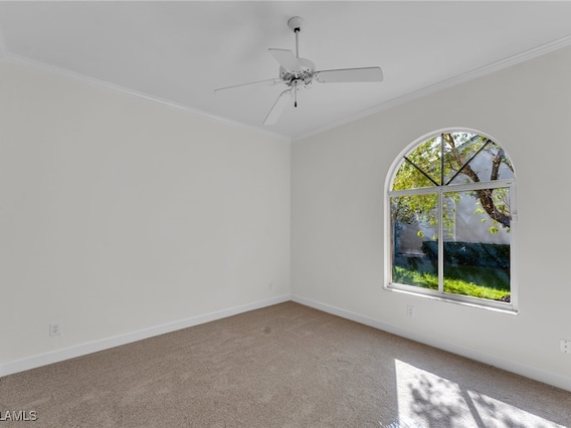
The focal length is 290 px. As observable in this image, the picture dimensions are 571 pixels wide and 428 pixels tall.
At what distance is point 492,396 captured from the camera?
2.16 meters

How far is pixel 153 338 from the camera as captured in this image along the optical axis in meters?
3.24

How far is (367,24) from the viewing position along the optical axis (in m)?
2.11

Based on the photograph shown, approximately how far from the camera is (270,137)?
14.9 feet

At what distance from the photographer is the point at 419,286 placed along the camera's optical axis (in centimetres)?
329

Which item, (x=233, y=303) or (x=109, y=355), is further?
(x=233, y=303)

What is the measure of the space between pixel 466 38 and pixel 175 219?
10.9 ft

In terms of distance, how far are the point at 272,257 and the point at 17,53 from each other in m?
3.55

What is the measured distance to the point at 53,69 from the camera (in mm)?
2683

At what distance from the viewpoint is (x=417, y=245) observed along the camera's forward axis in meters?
3.36

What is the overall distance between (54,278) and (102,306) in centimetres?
51

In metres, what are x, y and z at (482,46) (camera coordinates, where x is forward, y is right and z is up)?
(2.35, 1.62, 1.37)

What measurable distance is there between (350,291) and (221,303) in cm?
173

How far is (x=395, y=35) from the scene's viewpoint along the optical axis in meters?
2.22

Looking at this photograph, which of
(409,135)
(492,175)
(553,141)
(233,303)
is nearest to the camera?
(553,141)

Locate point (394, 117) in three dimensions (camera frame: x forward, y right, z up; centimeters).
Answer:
(342, 130, 115)

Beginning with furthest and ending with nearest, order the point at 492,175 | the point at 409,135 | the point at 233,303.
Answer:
the point at 233,303 > the point at 409,135 > the point at 492,175

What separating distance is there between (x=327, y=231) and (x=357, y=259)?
63 cm

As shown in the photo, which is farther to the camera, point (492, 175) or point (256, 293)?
point (256, 293)

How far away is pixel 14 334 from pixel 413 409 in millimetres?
3273

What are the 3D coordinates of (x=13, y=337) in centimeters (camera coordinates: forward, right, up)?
(250, -231, -105)

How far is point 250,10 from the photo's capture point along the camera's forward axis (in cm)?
198

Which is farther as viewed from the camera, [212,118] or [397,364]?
[212,118]
